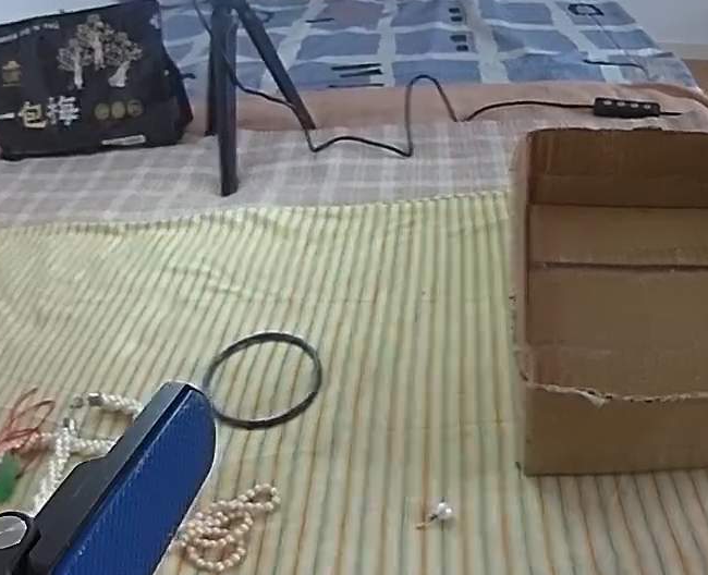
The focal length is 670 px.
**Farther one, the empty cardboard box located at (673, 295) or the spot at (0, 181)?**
spot at (0, 181)

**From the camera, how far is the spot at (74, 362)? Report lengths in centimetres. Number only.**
40.6

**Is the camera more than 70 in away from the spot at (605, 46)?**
no

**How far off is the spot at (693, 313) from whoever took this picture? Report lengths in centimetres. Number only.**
37.0

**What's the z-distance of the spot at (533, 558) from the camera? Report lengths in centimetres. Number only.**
27.2

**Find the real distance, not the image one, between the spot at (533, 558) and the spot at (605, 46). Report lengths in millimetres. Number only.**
817

